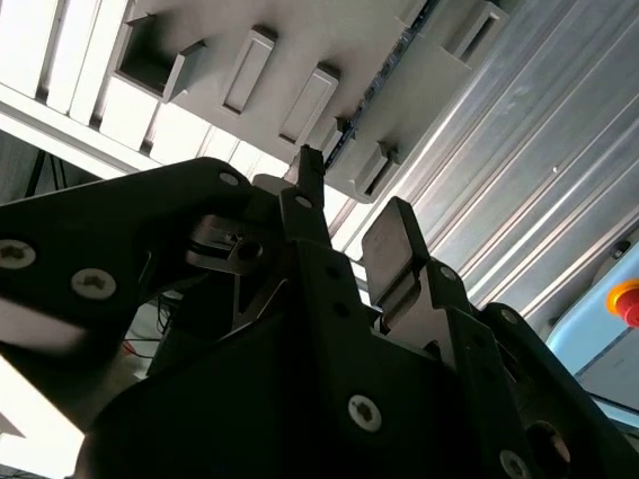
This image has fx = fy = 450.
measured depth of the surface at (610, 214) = 35 cm.
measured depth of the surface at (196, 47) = 28 cm.
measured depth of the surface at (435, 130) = 32 cm.
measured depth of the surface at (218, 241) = 11 cm.
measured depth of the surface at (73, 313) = 6 cm.
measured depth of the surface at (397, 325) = 12 cm.
